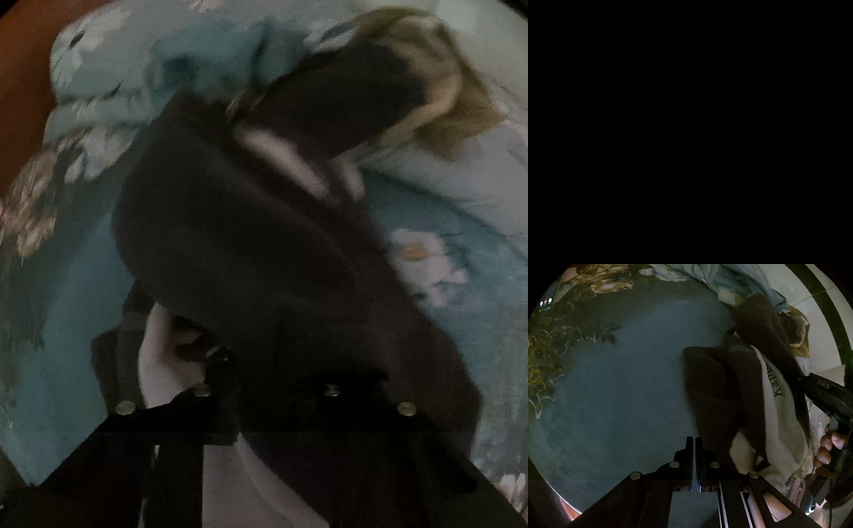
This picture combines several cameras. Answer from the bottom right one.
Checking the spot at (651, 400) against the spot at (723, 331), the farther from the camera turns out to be the spot at (723, 331).
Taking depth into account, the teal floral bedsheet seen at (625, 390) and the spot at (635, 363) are five centimetres apart.
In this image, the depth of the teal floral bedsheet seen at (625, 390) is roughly eighteen centimetres.
